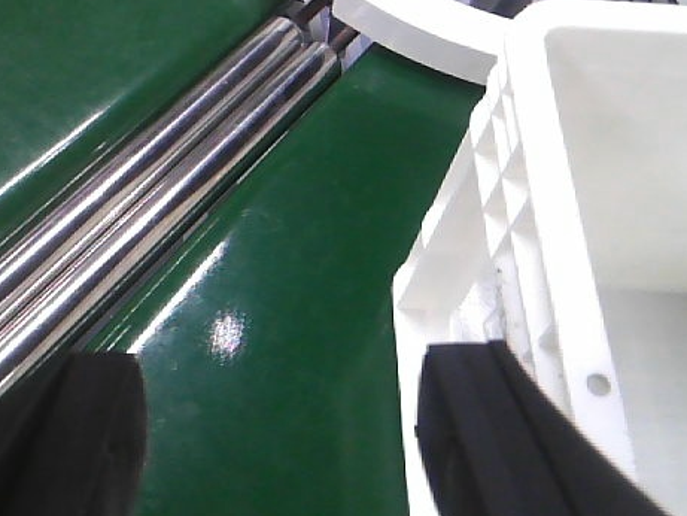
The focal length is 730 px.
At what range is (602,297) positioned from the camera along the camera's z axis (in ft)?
1.531

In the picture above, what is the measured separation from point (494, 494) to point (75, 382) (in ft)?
0.180

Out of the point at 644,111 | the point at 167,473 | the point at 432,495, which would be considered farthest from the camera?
the point at 167,473

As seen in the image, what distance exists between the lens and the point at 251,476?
0.395 metres

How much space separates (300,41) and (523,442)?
508mm

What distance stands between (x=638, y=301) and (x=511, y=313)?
241 mm

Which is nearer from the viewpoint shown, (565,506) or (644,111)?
(565,506)

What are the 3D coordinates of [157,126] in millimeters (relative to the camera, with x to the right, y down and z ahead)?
(-129, -91, 498)

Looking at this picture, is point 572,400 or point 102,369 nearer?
point 102,369

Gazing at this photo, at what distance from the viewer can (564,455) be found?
9.0 centimetres

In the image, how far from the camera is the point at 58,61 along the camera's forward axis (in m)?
0.527

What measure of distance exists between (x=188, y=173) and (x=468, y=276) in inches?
8.00

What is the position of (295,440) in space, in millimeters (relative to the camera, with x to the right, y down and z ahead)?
(-26, 98, 407)

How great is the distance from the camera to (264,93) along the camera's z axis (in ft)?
1.729

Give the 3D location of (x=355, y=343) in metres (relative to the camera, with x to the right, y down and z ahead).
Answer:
(0.007, 0.050, 0.437)

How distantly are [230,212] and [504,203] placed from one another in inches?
9.34

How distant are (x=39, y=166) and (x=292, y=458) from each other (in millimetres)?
260

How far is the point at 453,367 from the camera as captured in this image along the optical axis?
106mm

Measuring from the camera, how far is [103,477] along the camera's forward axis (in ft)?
0.285

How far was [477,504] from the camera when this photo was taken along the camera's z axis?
0.086 metres

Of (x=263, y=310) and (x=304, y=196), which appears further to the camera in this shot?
(x=304, y=196)

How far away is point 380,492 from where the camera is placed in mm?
401

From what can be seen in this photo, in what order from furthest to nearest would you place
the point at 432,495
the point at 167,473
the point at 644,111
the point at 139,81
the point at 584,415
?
the point at 139,81 → the point at 167,473 → the point at 644,111 → the point at 584,415 → the point at 432,495
